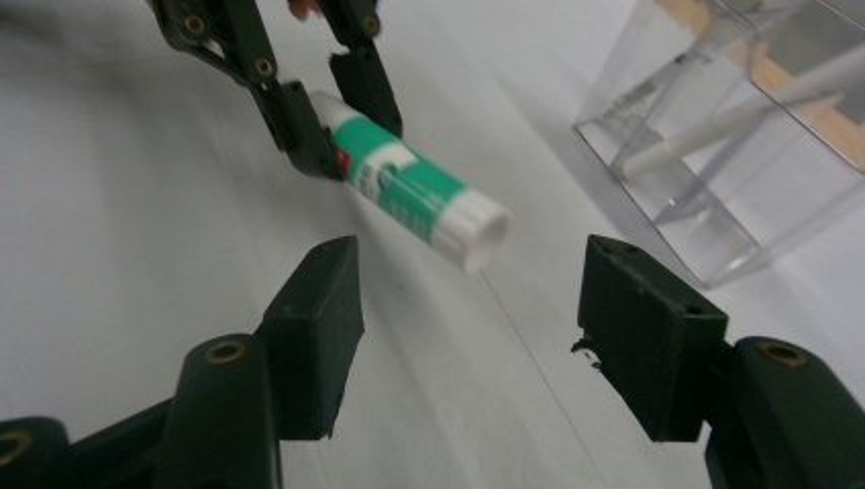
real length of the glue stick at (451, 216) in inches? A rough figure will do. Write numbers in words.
three inches

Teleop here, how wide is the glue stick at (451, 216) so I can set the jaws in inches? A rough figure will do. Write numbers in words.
one inch

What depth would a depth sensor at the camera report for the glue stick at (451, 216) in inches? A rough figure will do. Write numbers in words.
six inches

